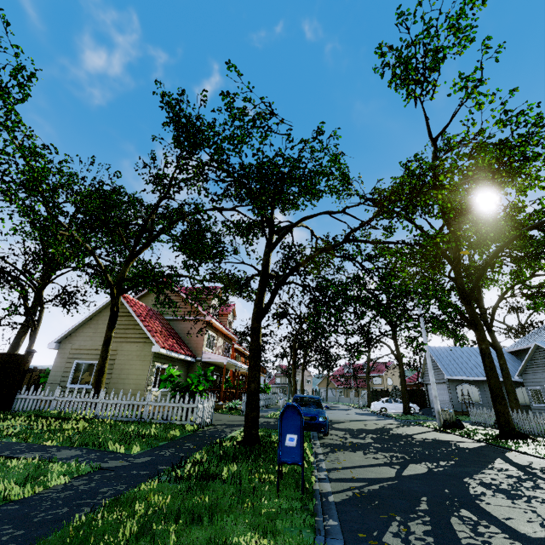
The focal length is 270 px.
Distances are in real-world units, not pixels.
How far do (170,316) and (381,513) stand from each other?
789 inches

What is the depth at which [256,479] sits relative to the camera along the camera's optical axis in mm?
4695

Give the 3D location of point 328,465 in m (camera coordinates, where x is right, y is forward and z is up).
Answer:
(1.32, 6.45, -4.57)

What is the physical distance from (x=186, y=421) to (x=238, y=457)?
19.6 feet

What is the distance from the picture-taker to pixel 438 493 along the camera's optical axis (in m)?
4.79

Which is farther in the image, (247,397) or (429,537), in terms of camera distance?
(247,397)

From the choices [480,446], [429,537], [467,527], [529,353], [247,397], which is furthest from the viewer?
[529,353]

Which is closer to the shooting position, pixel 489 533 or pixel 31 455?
pixel 489 533

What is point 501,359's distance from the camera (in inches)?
747

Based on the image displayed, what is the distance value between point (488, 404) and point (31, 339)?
40088mm

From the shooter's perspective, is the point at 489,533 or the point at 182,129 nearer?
the point at 489,533

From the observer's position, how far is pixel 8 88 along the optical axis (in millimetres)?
18844

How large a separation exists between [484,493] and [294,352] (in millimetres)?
28753

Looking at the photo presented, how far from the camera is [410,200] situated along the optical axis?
6973 millimetres

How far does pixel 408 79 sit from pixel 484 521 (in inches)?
494

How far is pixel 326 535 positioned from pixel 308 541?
40 cm

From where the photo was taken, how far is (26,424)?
8.67m

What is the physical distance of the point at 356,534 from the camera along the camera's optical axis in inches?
128

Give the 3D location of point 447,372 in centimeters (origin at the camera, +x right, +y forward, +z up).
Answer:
(1668, 2597, -954)

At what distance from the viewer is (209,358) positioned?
65.3 feet

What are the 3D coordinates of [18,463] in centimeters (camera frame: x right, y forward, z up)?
(-428, 459, -322)

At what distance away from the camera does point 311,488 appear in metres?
4.62

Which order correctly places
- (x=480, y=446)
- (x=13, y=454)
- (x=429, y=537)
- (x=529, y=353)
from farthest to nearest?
(x=529, y=353), (x=480, y=446), (x=13, y=454), (x=429, y=537)
